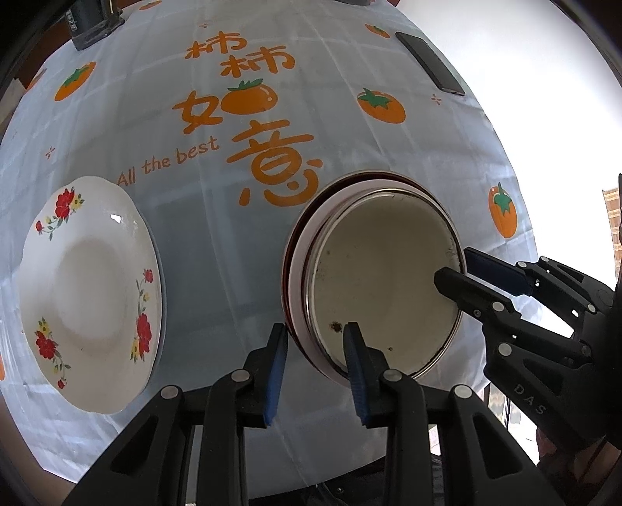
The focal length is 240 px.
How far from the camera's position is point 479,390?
0.223 m

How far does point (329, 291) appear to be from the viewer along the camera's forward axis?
0.503 feet

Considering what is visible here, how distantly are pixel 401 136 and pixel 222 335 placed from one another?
262mm

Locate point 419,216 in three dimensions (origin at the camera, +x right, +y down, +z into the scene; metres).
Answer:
(0.066, -0.032, 0.136)

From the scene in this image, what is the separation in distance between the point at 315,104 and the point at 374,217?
0.501 ft

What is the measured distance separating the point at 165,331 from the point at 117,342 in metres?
0.044

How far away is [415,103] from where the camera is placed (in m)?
0.237

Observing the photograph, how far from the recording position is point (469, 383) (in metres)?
0.219

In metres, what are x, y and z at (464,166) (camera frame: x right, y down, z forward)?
(0.196, -0.131, 0.245)

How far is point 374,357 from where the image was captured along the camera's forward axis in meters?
0.091

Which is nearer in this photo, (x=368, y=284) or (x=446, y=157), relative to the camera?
(x=368, y=284)

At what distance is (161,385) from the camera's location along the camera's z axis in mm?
150

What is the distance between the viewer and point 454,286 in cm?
12.6

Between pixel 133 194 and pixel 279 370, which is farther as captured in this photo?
pixel 133 194

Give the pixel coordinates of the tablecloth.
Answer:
(194, 217)

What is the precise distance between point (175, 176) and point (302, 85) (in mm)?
161

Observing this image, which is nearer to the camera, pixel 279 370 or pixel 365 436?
pixel 279 370

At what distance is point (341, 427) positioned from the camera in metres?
0.182
